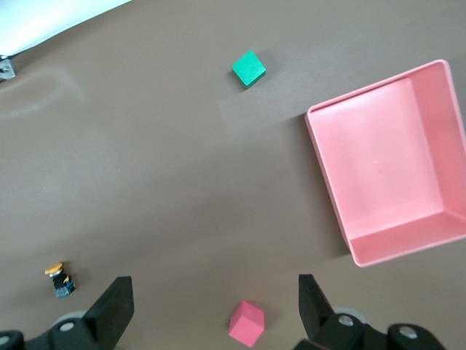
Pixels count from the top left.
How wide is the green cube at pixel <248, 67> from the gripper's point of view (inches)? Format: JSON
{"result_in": 2}
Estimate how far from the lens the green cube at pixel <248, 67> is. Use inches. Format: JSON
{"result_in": 21}
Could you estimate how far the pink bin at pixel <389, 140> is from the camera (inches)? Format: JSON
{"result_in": 23}
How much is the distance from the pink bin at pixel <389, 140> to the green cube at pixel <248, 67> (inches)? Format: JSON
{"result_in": 13}
